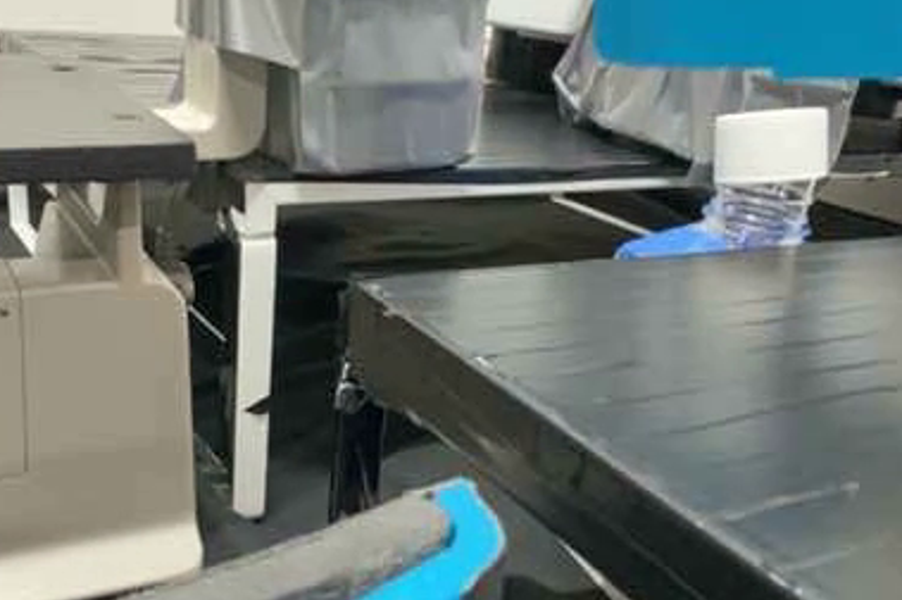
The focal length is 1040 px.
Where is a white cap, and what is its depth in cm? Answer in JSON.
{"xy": [765, 144], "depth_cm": 37.9}
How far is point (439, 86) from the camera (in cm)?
42.1
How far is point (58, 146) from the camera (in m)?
0.316
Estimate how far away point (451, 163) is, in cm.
44.7
